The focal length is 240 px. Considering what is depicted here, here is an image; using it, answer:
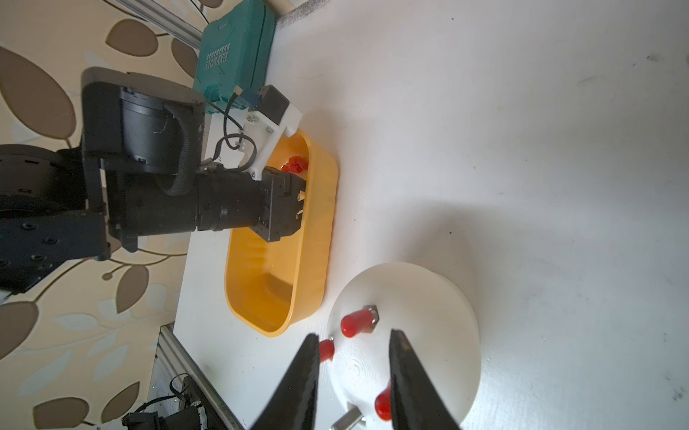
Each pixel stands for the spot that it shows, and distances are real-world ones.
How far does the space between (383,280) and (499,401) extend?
14.4cm

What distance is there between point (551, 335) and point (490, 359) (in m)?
0.051

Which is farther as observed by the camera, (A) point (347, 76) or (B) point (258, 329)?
(A) point (347, 76)

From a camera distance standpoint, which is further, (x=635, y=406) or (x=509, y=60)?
(x=509, y=60)

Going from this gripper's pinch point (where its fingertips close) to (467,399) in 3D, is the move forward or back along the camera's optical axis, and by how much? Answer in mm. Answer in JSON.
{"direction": "forward", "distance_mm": 55}

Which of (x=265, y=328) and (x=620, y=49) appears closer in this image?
(x=620, y=49)

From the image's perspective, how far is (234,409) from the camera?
1.402 feet

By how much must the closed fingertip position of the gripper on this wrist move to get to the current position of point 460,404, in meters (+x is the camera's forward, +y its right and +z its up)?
(0.052, 0.067, -0.060)

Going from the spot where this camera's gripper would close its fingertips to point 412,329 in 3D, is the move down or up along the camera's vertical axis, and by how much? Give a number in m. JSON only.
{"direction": "down", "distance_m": 0.020}

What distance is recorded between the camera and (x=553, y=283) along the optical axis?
0.624 feet

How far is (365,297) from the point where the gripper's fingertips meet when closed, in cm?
8.1

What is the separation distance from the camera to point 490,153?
229 millimetres

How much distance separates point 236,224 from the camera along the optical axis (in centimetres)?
26.4

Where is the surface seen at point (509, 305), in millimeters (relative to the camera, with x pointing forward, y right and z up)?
(206, 136, -76)

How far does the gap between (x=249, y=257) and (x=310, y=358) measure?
350 millimetres

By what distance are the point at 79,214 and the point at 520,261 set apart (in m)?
0.346

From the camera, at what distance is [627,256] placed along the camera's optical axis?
0.552 ft

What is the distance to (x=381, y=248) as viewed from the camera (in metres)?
0.287

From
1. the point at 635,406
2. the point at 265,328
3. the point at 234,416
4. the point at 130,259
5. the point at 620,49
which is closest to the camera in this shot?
the point at 635,406

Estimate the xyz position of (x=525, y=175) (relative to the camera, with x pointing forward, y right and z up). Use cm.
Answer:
(21.0, 15.3, 2.9)

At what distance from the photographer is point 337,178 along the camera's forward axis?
0.338 m

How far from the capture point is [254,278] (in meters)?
0.399

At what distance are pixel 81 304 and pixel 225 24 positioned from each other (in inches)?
26.07

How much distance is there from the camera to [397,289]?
170 mm

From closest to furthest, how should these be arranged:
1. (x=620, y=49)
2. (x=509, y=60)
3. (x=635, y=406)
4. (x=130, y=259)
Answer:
1. (x=635, y=406)
2. (x=620, y=49)
3. (x=509, y=60)
4. (x=130, y=259)

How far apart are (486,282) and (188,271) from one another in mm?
667

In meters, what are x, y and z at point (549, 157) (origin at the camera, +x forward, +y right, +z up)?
(0.201, 0.166, 0.042)
